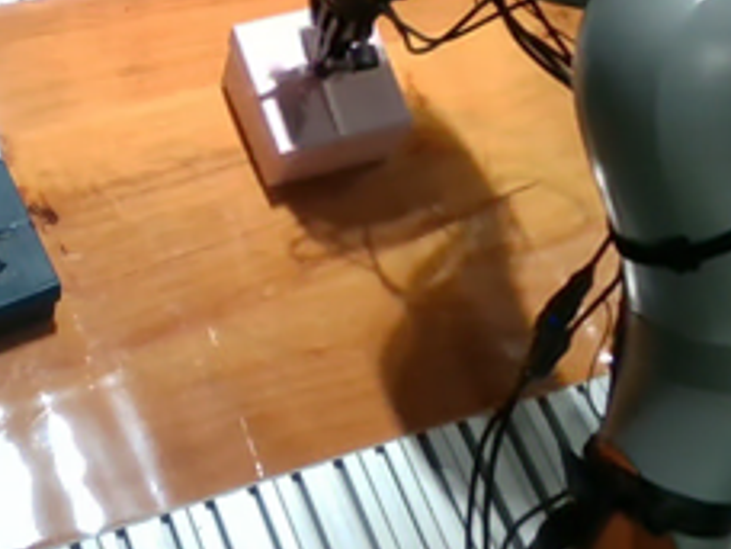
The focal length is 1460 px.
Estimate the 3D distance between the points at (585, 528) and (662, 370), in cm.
12.4
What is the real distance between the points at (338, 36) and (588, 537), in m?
0.603
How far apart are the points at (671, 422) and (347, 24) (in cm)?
58.7
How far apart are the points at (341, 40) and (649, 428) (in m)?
0.593
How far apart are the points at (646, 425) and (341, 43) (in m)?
0.589
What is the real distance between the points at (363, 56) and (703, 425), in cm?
57.1
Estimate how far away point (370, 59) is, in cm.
138.6
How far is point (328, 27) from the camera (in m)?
1.444
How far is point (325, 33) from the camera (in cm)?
145.3
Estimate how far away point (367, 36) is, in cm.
138.5
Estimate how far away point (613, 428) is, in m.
0.975
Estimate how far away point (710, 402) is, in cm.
91.8
